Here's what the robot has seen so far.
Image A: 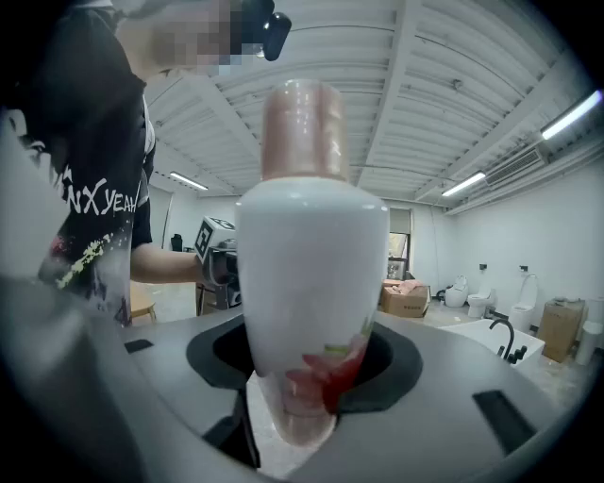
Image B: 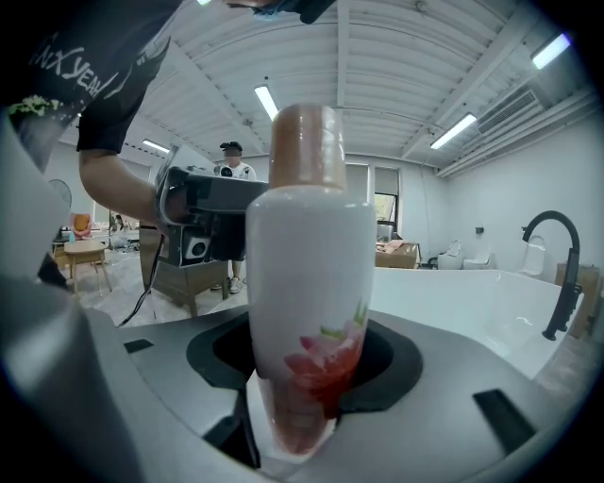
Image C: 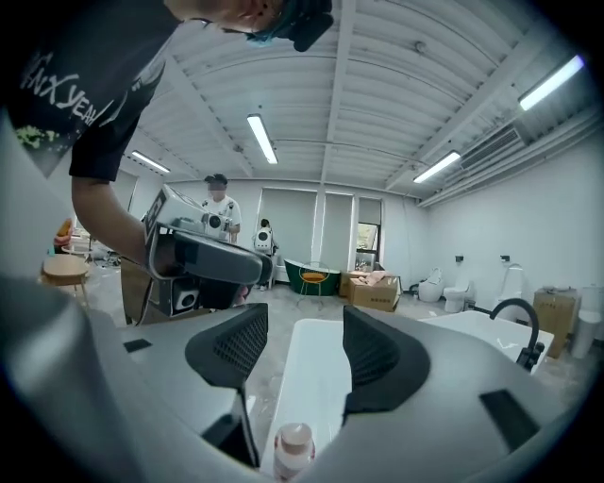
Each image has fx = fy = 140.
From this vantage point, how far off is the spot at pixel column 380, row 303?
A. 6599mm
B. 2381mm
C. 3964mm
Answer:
B. 2381mm
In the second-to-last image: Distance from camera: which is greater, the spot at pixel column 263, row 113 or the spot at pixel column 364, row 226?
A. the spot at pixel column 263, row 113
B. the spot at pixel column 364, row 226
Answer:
A. the spot at pixel column 263, row 113
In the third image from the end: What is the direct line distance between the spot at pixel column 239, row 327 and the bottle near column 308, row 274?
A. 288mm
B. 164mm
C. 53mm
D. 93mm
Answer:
C. 53mm
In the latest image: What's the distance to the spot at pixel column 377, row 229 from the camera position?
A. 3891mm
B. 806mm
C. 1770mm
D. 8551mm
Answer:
A. 3891mm
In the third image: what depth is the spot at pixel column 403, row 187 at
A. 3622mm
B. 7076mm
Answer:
A. 3622mm
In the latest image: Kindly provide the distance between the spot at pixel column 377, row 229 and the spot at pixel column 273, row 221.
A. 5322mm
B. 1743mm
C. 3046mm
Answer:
C. 3046mm
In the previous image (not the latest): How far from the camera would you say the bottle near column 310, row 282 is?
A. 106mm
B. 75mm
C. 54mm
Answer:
C. 54mm
